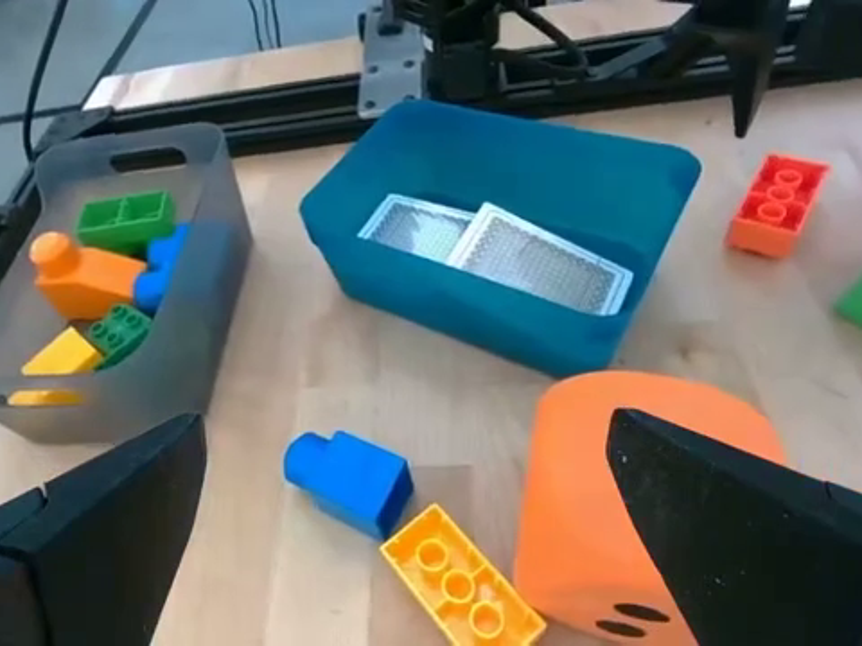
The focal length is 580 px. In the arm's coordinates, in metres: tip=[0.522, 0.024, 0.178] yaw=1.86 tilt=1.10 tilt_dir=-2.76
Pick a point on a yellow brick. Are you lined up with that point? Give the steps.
Yellow brick: at (462, 575)
Where the gripper would land if it went straight down: below the picture
Error right in the picture ≈ 0.008 m
Error up in the picture ≈ 0.026 m
Picture right, in the arm's axes = (cos(yaw), sin(yaw)) = (cos(1.86), sin(1.86)) = (-0.285, 0.958)
Picture up, in the arm's axes = (-sin(yaw), cos(yaw)) = (-0.958, -0.285)
Move = error right × picture right + error up × picture up = 0.008 × (-0.285, 0.958) + 0.026 × (-0.958, -0.285) = (-0.027, 0.000) m
New position = tip + move = (0.522, 0.024) + (-0.027, 0.000) = (0.495, 0.024) m
Distance to move = √((-0.027)² + 0.000²) = 0.027 m
Lined up (within 0.02 m)? 0.027 ≥ 0.02, so no
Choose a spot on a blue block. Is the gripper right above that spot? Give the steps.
Blue block: at (345, 483)
Where the gripper would land if it went straight down: below the picture
Error right in the picture ≈ -0.039 m
Error up in the picture ≈ 0.065 m
Picture right, in the arm's axes = (cos(yaw), sin(yaw)) = (cos(1.86), sin(1.86)) = (-0.285, 0.958)
Picture up, in the arm's axes = (-sin(yaw), cos(yaw)) = (-0.958, -0.285)
Move = error right × picture right + error up × picture up = -0.039 × (-0.285, 0.958) + 0.065 × (-0.958, -0.285) = (-0.051, -0.056) m
New position = tip + move = (0.522, 0.024) + (-0.051, -0.056) = (0.471, -0.032) m
Distance to move = √((-0.051)² + (-0.056)²) = 0.076 m
Lined up (within 0.02 m)? 0.076 ≥ 0.02, so no
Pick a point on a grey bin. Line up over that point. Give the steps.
Grey bin: at (94, 286)
Where the gripper would land if it went straight down: below the picture
Error right in the picture ≈ -0.201 m
Error up in the picture ≈ 0.210 m
Picture right, in the arm's axes = (cos(yaw), sin(yaw)) = (cos(1.86), sin(1.86)) = (-0.285, 0.958)
Picture up, in the arm's axes = (-sin(yaw), cos(yaw)) = (-0.958, -0.285)
Move = error right × picture right + error up × picture up = -0.201 × (-0.285, 0.958) + 0.210 × (-0.958, -0.285) = (-0.144, -0.252) m
New position = tip + move = (0.522, 0.024) + (-0.144, -0.252) = (0.378, -0.228) m
Distance to move = √((-0.144)² + (-0.252)²) = 0.290 m
Already lined up (within 0.02 m)? 0.290 ≥ 0.02, so no
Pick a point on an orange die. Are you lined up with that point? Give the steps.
Orange die: at (575, 494)
Where the gripper would land if it went straight down: below the picture
Error right in the picture ≈ 0.048 m
Error up in the picture ≈ 0.029 m
Picture right, in the arm's axes = (cos(yaw), sin(yaw)) = (cos(1.86), sin(1.86)) = (-0.285, 0.958)
Picture up, in the arm's axes = (-sin(yaw), cos(yaw)) = (-0.958, -0.285)
Move = error right × picture right + error up × picture up = 0.048 × (-0.285, 0.958) + 0.029 × (-0.958, -0.285) = (-0.041, 0.038) m
New position = tip + move = (0.522, 0.024) + (-0.041, 0.038) = (0.481, 0.062) m
Distance to move = √((-0.041)² + 0.038²) = 0.056 m
Lined up (within 0.02 m)? 0.056 ≥ 0.02, so no
